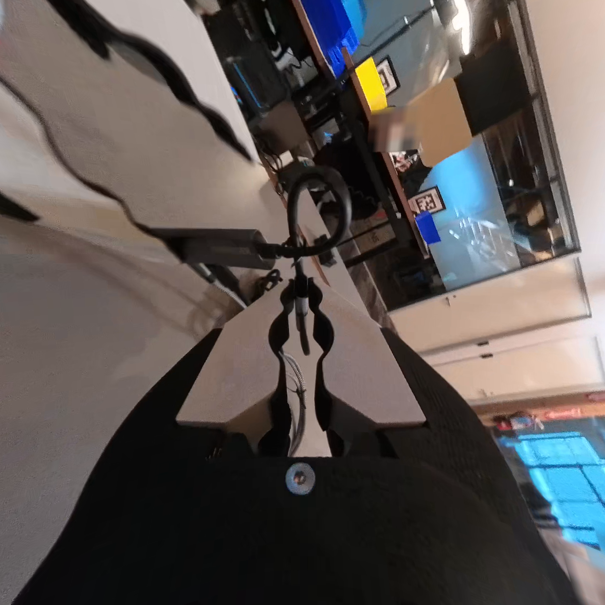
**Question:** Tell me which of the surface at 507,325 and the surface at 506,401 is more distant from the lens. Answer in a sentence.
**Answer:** Of the surface at 507,325 and the surface at 506,401, the one sitting further away is the surface at 507,325.

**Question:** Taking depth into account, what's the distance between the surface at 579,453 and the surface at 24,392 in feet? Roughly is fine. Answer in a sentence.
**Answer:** The surface at 24,392 lies at a distance from the surface at 579,453 of about 22 ft.

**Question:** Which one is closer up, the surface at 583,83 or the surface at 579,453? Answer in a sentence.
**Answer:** Comparing the surface at 583,83 and the surface at 579,453, the smaller distance from the camera belongs to the surface at 583,83.

